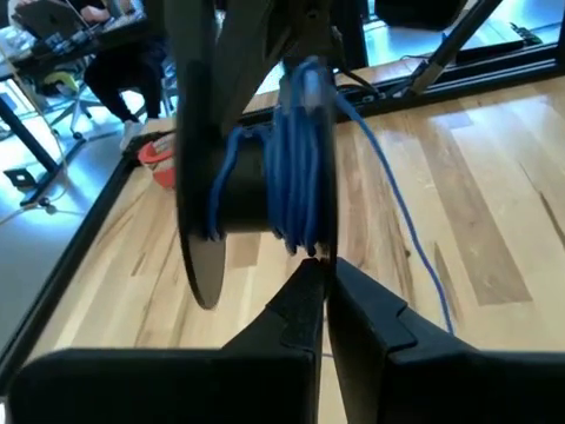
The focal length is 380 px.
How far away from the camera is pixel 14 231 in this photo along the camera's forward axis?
2.538m

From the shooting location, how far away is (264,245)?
0.470 m

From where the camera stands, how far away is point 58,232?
2380 mm

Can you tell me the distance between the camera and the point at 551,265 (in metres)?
0.343

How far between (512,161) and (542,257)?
0.491 feet

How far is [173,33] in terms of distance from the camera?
0.125 m

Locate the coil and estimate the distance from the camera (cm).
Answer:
(299, 153), 10.4 cm

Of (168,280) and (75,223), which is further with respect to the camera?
(75,223)

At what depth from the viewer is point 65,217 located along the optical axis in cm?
249.1

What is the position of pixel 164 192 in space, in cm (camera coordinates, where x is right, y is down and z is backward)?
(-19.6, -3.2, -63.2)

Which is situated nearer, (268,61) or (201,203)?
(201,203)

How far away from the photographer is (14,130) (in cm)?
278.0

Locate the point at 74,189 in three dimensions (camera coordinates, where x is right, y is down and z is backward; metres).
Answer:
(-1.508, -0.166, -2.759)

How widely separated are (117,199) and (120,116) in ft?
8.449

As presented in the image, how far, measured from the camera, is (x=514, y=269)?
35.1 centimetres

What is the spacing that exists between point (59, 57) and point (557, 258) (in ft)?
7.859

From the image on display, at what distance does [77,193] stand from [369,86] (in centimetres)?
261.5

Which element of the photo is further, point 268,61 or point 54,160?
point 54,160
